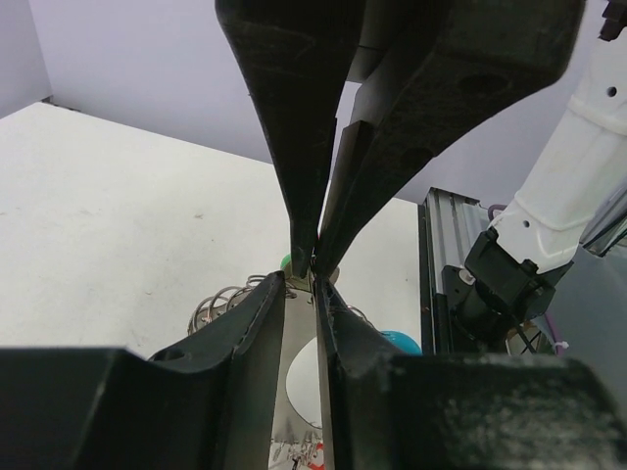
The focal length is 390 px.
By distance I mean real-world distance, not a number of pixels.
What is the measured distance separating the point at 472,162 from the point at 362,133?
24.73 inches

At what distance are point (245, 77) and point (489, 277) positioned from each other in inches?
15.00

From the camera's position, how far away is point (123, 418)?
34 mm

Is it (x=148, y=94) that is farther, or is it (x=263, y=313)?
(x=148, y=94)

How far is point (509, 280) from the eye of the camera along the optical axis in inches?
14.74

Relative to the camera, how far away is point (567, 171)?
305mm

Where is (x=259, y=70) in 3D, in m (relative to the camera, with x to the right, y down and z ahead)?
(-0.010, -0.032, 0.072)

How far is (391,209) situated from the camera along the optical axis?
644 mm

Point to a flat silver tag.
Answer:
[294, 392]

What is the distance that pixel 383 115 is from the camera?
0.085 m

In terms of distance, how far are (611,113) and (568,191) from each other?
0.066m

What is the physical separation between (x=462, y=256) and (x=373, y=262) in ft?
0.505

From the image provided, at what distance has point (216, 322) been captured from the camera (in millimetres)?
95

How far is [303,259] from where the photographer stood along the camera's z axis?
0.145m

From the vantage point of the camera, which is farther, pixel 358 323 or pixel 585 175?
pixel 585 175

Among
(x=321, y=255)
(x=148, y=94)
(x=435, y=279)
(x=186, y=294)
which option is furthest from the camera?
(x=148, y=94)

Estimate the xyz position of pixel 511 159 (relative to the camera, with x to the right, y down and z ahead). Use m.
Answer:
(0.337, -0.135, 0.644)

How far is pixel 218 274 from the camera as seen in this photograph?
467 millimetres

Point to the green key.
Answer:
[285, 262]
